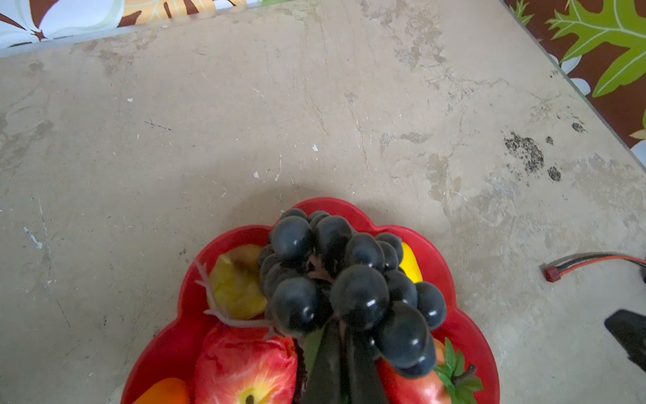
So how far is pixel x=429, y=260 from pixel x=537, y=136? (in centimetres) Roughly 26.3 cm
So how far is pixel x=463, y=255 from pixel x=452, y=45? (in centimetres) Roughly 29.9 cm
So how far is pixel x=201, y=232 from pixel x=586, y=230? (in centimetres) Roughly 43.5 cm
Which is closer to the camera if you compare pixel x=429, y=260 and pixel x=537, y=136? Pixel x=429, y=260
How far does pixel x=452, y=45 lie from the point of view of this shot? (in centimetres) Roughly 37.8 cm
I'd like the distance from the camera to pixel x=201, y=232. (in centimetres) Roughly 26.5 cm
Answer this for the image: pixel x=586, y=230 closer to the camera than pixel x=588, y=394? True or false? False
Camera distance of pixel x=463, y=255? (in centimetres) Roughly 27.5 cm
